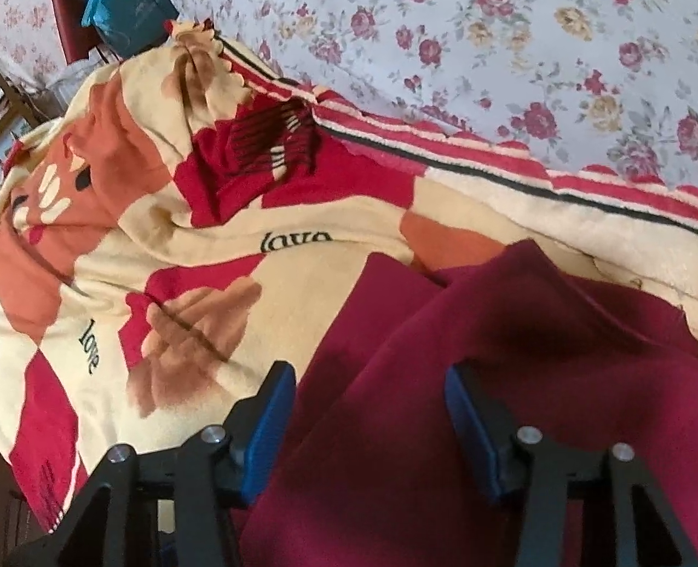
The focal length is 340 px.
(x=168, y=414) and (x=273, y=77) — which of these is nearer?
(x=168, y=414)

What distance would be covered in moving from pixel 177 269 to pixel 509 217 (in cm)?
24.6

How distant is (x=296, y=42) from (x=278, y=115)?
0.280 feet

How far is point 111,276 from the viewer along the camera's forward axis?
0.23 meters

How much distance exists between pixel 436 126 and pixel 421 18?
9.1 cm

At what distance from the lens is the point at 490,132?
0.20 m

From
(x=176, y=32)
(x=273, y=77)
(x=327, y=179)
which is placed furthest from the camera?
(x=176, y=32)

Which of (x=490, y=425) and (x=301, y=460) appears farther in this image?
(x=301, y=460)

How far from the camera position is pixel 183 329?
0.636 feet

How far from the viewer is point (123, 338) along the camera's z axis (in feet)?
0.73

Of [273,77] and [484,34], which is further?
[273,77]

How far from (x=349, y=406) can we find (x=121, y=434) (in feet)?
0.56

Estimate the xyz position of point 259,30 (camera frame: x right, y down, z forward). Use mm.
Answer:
(-103, -276, 281)

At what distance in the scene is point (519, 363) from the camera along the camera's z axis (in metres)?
0.11

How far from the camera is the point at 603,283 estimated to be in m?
0.14

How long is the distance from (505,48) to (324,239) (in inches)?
7.10

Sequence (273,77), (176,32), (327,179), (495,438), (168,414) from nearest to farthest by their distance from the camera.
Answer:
(495,438)
(168,414)
(327,179)
(273,77)
(176,32)

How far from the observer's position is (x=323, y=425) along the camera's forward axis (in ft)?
0.36

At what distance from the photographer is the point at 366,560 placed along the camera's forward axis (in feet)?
0.26

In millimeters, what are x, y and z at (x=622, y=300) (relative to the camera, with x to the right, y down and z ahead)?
(137, 9, 128)

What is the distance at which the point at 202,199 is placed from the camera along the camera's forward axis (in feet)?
0.86

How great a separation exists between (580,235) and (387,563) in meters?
0.20

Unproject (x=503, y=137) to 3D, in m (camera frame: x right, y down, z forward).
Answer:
(0.107, -0.103, 0.200)
